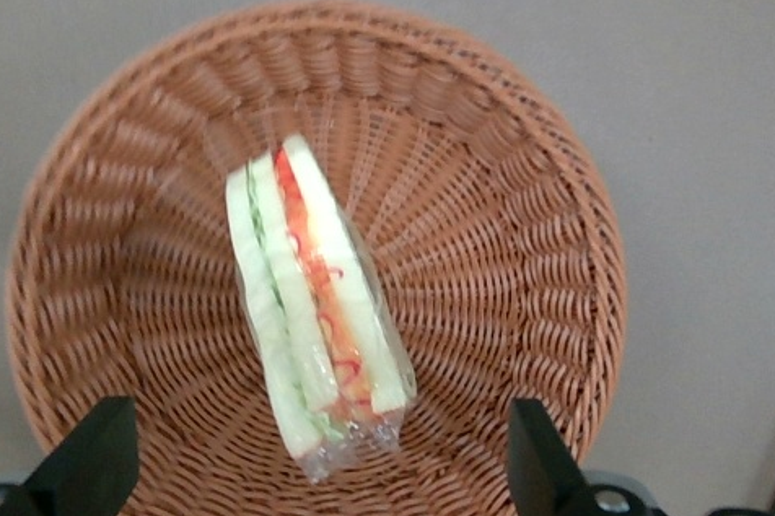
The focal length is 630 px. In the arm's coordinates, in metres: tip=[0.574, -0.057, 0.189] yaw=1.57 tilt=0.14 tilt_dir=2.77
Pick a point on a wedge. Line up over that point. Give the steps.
Wedge: pixel (319, 308)
Spot straight below the gripper: (330, 339)
Gap right in the image ≈ -0.004 m
Gap up in the image ≈ 0.010 m
Image right, in the arm's axes = (cos(yaw), sin(yaw)) = (cos(1.57), sin(1.57)) = (0.001, 1.000)
Image up, in the arm's axes = (-sin(yaw), cos(yaw)) = (-1.000, 0.001)
Move = gap right · image right + gap up · image up = -0.004 · (0.001, 1.000) + 0.010 · (-1.000, 0.001) = (-0.010, -0.004) m
Target = tip + move = (0.574, -0.057) + (-0.010, -0.004) = (0.564, -0.061) m
Length of the move = √((-0.010)² + (-0.004)²) = 0.011 m
Lined up before moving (within 0.02 m)? 0.011 < 0.02, so yes
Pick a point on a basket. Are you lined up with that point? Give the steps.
Basket: pixel (93, 215)
Spot straight below the gripper: (330, 339)
Gap right in the image ≈ -0.118 m
Gap up in the image ≈ 0.043 m
Image right, in the arm's axes = (cos(yaw), sin(yaw)) = (cos(1.57), sin(1.57)) = (0.001, 1.000)
Image up, in the arm's axes = (-sin(yaw), cos(yaw)) = (-1.000, 0.001)
Move = gap right · image right + gap up · image up = -0.118 · (0.001, 1.000) + 0.043 · (-1.000, 0.001) = (-0.043, -0.118) m
Target = tip + move = (0.574, -0.057) + (-0.043, -0.118) = (0.531, -0.175) m
Length of the move = √((-0.043)² + (-0.118)²) = 0.126 m
Lined up (within 0.02 m)? 0.126 ≥ 0.02, so no
